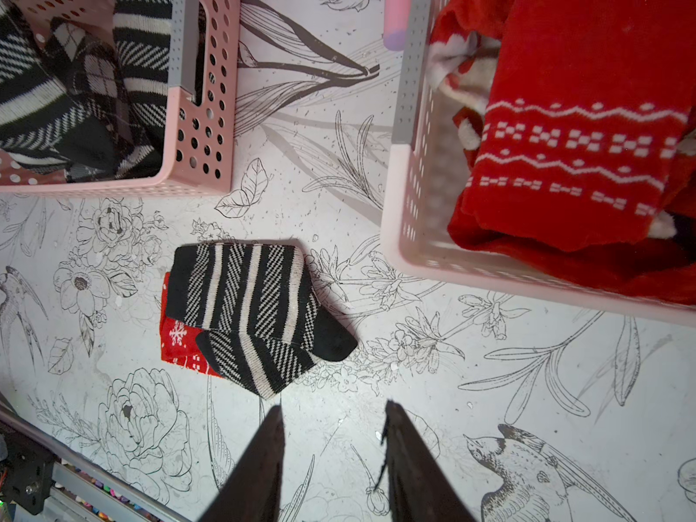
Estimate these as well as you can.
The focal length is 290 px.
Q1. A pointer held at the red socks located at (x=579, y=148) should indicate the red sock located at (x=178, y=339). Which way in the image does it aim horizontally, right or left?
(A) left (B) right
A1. A

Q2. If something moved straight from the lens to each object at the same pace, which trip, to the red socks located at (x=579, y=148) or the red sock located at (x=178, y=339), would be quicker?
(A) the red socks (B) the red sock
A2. A

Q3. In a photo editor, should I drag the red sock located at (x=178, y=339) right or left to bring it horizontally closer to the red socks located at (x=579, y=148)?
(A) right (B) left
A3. A

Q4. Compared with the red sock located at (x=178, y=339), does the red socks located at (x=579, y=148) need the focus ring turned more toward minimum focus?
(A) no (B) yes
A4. B

